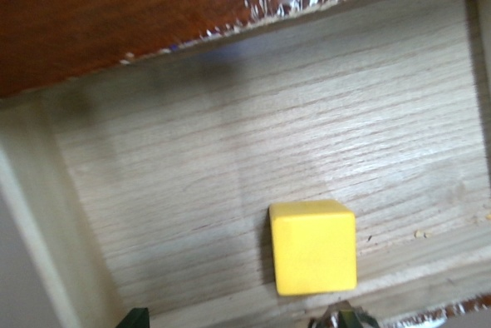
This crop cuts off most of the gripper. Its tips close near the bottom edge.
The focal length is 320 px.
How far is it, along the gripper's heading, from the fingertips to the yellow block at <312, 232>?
2.6 cm
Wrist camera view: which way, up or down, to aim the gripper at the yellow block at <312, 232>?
Up
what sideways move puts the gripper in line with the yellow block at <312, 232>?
3.7 cm right
